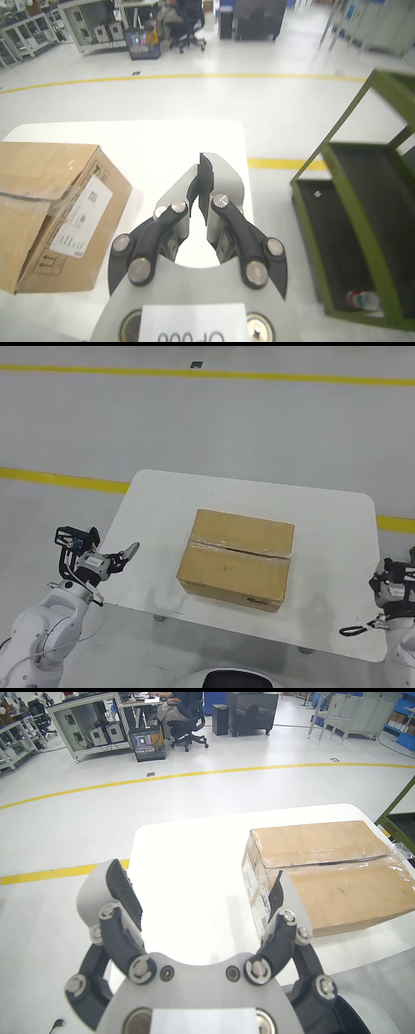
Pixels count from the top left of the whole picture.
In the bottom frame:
At what distance from the camera does the surface at (88, 706) appear?
about 2.26m
Tell me how far into the scene the surface at (275, 733) sits, measured from the camera.
about 3.06m
How far off is the surface at (193, 878) from whoever took this picture?
about 0.49m
Tell me the distance from the viewpoint to the taped box at (327, 873).
about 0.30m
Tell me the distance between the camera and the surface at (352, 879).
about 0.29m
The surface at (275, 733) to the taped box at (327, 873), how far?
about 4.12m
